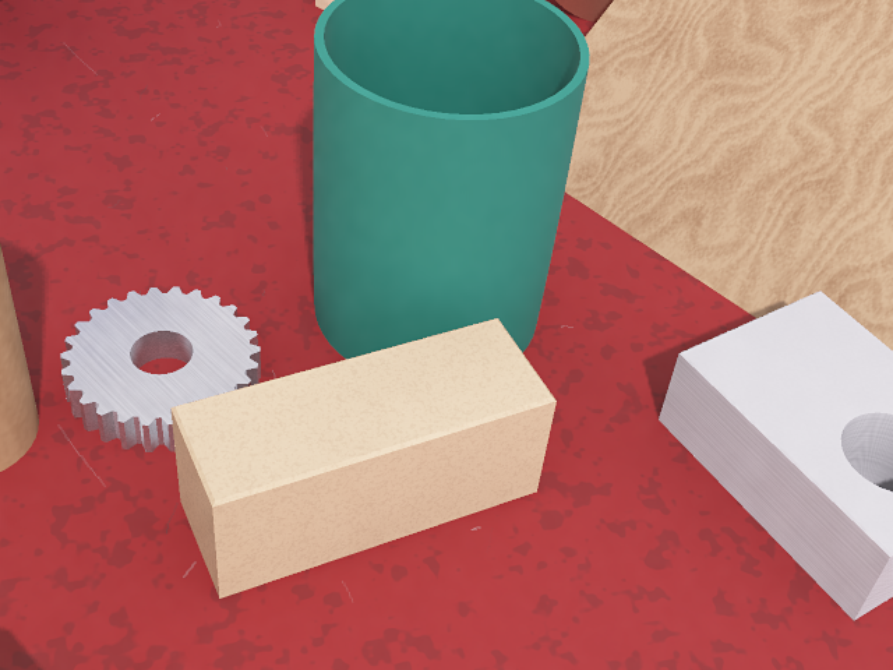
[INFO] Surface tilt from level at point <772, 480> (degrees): 90
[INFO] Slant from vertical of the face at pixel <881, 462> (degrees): 0
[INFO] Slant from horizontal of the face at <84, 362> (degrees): 0
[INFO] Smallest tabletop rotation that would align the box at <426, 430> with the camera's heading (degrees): 60
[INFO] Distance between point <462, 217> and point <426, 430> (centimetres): 4.9
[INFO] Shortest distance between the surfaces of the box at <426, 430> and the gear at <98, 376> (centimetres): 1.5
